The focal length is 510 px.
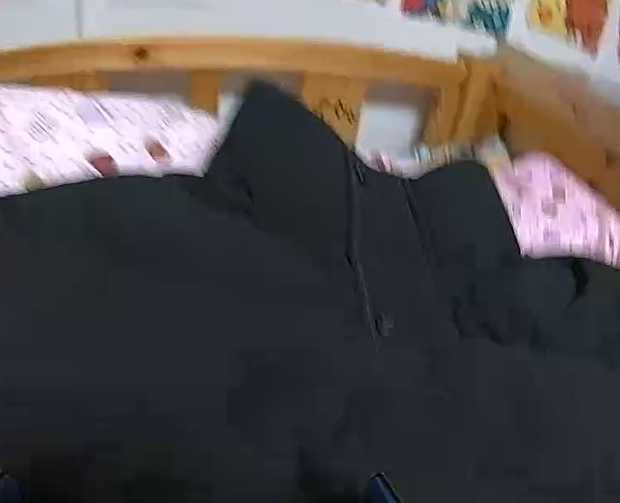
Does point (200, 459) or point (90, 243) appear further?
point (90, 243)

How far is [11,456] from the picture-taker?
0.13 m

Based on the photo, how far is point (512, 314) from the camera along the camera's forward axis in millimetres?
284

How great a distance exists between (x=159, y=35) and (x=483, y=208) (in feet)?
2.11

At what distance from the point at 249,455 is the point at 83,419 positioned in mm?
62

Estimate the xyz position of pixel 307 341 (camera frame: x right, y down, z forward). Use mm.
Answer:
(-1, 41, 230)

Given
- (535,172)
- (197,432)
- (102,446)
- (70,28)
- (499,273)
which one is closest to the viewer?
(102,446)

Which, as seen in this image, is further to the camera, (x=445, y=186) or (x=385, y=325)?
(x=445, y=186)

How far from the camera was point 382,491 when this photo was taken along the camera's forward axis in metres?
0.10

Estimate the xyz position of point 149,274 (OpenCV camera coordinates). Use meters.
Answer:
(-0.074, 0.010, 0.225)

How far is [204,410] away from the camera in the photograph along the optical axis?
0.590 ft

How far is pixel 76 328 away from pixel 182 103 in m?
0.71

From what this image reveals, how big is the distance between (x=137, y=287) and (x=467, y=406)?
17.2 centimetres

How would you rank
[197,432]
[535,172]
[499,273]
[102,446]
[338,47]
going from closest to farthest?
[102,446] → [197,432] → [499,273] → [535,172] → [338,47]

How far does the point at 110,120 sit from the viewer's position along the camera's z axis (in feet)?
1.12

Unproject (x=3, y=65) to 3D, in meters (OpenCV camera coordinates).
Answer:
(-0.461, -0.324, 0.666)

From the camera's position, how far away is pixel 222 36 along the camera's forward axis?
0.78 meters

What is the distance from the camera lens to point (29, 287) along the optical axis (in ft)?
0.62

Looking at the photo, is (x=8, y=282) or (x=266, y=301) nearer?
(x=8, y=282)

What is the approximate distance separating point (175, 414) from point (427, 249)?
7.70 inches

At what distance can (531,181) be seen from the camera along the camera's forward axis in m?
0.51

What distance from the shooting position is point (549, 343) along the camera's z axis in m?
0.27

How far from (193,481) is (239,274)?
110mm
